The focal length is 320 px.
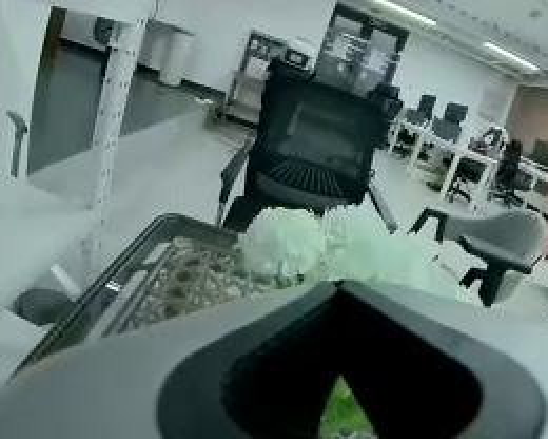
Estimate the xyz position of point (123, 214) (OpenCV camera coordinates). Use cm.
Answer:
(-77.9, -0.4, 164.2)

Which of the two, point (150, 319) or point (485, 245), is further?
point (485, 245)

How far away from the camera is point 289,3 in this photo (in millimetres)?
3363

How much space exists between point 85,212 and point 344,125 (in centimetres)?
95.9

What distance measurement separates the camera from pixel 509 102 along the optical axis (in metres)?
3.63

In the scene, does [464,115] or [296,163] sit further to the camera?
[464,115]

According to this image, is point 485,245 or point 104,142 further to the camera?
point 485,245

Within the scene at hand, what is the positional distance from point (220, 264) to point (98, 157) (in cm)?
30.9

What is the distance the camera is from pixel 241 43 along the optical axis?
3.60 meters

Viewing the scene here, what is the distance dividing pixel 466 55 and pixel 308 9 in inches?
90.43

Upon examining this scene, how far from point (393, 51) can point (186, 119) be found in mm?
2783

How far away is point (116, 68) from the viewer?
1.673ft

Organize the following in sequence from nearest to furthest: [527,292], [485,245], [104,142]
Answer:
1. [104,142]
2. [485,245]
3. [527,292]

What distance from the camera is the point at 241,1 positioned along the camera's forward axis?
336.4cm

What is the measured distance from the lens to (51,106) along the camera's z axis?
6.028 feet

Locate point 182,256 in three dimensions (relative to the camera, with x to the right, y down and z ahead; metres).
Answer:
(-0.157, 0.066, 0.563)

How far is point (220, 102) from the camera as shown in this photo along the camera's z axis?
3.77 meters

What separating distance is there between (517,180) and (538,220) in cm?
408.0

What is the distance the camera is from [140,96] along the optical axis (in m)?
2.71

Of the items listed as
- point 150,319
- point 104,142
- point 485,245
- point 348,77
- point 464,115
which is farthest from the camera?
point 348,77

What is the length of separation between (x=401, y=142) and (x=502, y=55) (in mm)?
2014

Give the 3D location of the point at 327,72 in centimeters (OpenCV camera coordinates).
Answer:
(66.6, -186.8, 373.8)

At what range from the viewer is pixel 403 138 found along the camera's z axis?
13.069 feet
